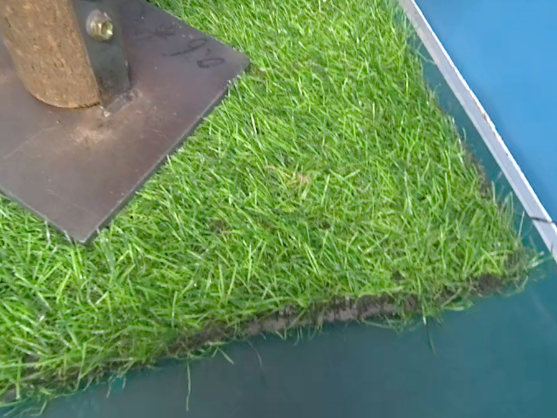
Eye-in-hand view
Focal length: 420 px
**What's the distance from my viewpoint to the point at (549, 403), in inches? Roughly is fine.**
Roughly 7 in from the viewpoint.

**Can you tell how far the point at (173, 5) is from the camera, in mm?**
Approximately 302 mm.

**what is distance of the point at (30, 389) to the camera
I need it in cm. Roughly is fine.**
16 cm or so.

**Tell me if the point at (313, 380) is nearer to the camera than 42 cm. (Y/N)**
Y.

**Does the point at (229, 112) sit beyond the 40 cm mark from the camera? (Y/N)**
N.

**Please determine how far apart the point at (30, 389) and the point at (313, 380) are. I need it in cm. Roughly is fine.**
~12 cm

